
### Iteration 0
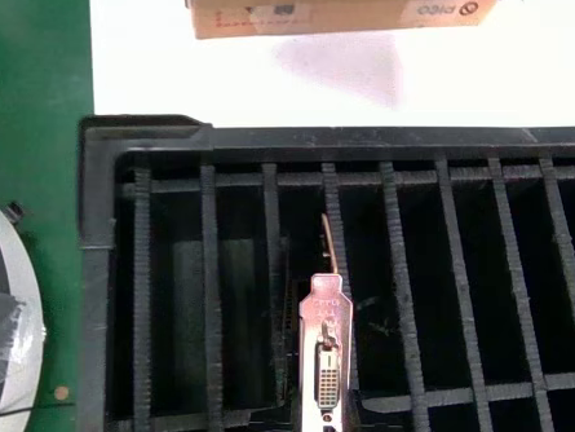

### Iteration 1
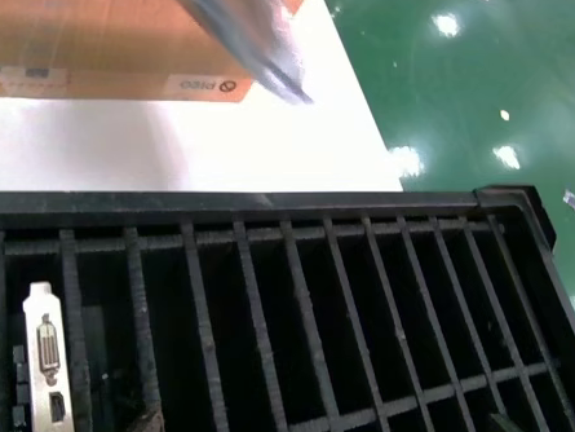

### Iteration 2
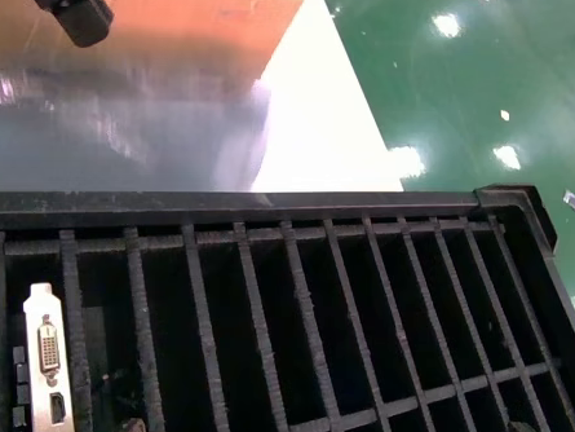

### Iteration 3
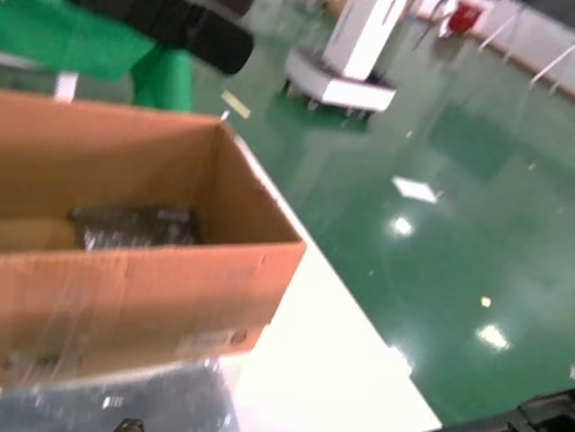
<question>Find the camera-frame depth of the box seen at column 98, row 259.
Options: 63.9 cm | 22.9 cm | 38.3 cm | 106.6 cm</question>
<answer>38.3 cm</answer>
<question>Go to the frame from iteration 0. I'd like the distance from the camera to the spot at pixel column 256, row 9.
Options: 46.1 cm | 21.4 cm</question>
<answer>46.1 cm</answer>
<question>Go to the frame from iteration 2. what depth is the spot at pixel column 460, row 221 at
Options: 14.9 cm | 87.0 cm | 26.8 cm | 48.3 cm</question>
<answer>48.3 cm</answer>
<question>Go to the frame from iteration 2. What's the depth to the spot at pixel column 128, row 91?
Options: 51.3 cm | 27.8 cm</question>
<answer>51.3 cm</answer>
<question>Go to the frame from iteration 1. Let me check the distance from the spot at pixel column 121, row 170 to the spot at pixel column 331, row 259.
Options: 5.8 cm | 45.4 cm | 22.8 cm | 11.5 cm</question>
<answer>22.8 cm</answer>
